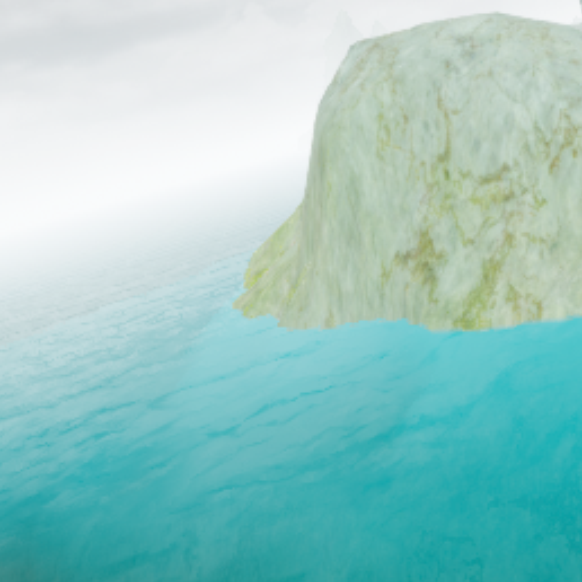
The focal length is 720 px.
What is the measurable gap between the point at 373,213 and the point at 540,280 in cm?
631

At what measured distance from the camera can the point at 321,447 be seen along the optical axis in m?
21.2

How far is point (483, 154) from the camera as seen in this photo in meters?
20.2

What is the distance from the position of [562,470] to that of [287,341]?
11.9 meters

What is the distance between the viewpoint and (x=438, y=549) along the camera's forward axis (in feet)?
50.6

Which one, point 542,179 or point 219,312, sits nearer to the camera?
point 542,179

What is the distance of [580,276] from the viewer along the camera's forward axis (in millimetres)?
16956

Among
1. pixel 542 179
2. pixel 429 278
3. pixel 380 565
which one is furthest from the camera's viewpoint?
pixel 429 278

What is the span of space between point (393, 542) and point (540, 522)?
3.14m

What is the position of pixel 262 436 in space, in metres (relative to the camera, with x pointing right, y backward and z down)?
(-0.54, -23.36, 3.99)

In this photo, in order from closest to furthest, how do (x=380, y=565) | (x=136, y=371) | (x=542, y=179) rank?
(x=380, y=565)
(x=542, y=179)
(x=136, y=371)

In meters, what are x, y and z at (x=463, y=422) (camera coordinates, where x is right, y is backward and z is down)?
(3.99, -16.97, 2.91)

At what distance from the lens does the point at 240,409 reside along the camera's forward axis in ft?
81.4

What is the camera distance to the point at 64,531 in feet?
84.0

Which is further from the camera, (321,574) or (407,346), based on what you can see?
(407,346)

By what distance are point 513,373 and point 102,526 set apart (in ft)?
42.9

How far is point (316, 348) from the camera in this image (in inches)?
944

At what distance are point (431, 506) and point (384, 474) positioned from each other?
196 cm

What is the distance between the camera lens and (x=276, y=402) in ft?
78.5

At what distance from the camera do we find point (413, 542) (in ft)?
52.0

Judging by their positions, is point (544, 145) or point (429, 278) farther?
point (429, 278)

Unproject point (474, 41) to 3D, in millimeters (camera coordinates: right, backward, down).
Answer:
(5769, -21524, -7872)

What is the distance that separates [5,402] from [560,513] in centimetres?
3166
